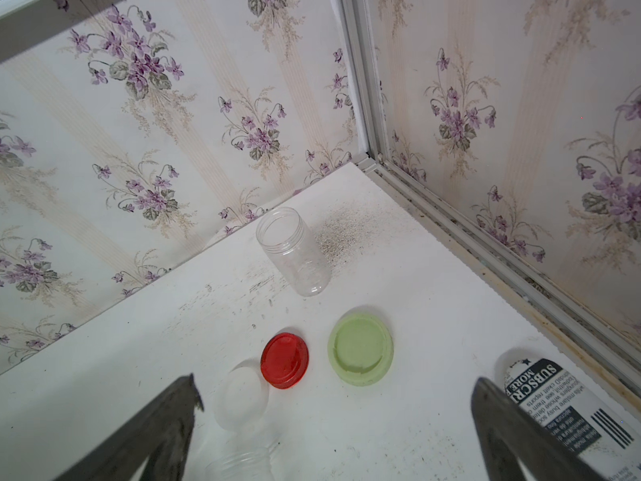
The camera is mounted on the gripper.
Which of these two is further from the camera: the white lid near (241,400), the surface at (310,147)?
the surface at (310,147)
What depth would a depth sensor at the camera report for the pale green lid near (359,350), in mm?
331 millimeters
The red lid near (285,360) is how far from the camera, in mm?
348 millimeters
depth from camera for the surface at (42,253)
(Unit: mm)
487 millimeters
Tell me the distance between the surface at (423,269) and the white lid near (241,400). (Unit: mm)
288 millimeters
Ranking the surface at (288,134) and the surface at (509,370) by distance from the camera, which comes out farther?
the surface at (288,134)
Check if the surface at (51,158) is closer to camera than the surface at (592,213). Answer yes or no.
no
